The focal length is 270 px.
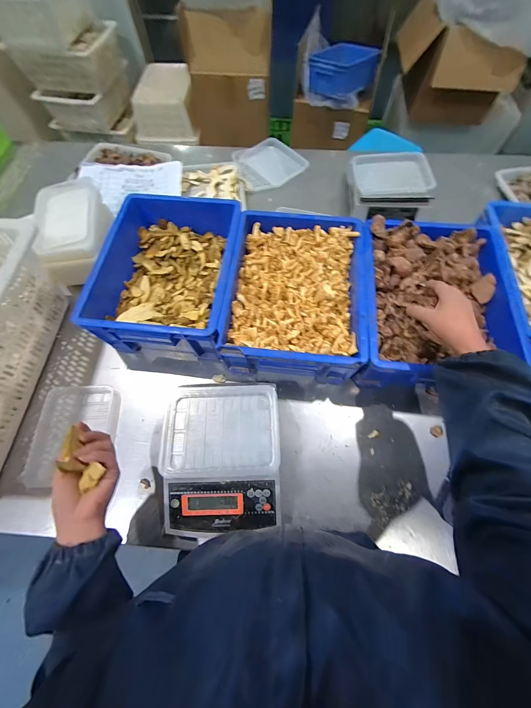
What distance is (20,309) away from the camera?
19.76 inches

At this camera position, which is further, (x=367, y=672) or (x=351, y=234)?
(x=351, y=234)

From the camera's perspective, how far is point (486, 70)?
147.8 centimetres

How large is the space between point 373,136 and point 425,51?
2.134ft

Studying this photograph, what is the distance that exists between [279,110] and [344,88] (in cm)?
72.9

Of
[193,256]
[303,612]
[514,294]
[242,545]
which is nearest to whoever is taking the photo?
[303,612]

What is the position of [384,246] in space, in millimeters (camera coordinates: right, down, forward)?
(251, -227, 558)

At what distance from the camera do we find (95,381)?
569 mm

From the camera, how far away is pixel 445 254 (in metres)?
0.548

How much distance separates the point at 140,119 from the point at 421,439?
2058 mm

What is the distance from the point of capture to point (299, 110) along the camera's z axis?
1463 millimetres

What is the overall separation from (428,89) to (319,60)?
2.095 ft

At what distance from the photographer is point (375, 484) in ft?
1.594

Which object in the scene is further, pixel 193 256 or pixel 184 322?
pixel 193 256

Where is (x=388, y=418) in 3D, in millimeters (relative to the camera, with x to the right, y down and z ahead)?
(245, 128, 528)

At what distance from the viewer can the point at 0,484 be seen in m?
0.510

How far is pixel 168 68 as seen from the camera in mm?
1400

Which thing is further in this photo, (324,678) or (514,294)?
(514,294)

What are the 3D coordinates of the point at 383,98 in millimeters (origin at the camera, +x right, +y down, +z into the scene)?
(866, -1882, 1952)

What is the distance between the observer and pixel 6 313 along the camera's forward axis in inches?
18.64

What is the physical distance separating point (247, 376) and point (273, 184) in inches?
22.65

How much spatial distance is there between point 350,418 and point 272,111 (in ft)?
7.583

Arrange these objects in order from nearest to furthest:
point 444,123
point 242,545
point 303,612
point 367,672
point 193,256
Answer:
point 367,672 < point 303,612 < point 242,545 < point 193,256 < point 444,123
